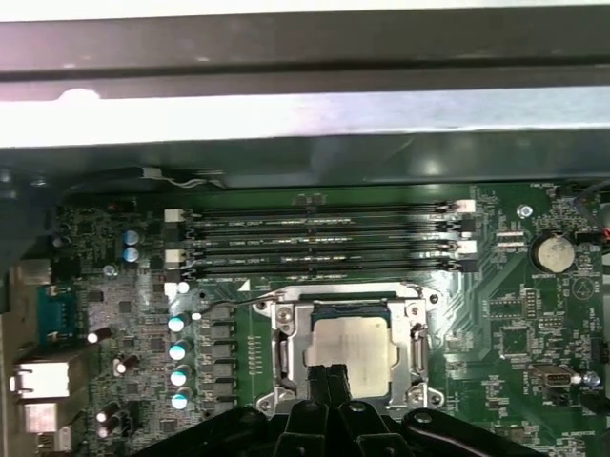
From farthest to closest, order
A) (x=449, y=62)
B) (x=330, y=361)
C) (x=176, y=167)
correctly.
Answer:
(x=330, y=361) > (x=176, y=167) > (x=449, y=62)

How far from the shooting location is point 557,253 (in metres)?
0.204

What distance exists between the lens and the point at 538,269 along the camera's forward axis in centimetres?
21.0

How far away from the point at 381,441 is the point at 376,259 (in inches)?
4.85

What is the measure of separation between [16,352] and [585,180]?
30.8 cm

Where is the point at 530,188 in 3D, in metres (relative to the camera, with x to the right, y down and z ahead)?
(0.127, -0.026, 0.210)

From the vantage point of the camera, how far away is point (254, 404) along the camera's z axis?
0.209m

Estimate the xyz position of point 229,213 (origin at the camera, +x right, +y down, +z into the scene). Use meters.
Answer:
(-0.041, -0.011, 0.206)

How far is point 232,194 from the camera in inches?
8.17

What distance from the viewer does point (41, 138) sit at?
0.058 m

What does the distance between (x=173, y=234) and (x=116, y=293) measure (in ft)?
0.174

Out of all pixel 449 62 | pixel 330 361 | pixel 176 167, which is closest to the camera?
pixel 449 62

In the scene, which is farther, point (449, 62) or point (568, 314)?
point (568, 314)

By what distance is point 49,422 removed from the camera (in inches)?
7.07

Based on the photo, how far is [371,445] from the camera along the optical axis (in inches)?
3.56

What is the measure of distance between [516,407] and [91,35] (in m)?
0.251

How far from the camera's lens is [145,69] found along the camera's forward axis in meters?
0.056

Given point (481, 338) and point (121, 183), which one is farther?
point (481, 338)

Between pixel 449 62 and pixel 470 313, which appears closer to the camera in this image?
pixel 449 62

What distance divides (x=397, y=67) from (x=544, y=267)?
0.194 metres

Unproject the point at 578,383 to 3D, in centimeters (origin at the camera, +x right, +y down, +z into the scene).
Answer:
(14.8, 8.1, 20.1)

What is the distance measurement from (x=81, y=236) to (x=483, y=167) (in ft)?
0.687

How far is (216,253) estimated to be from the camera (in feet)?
0.676
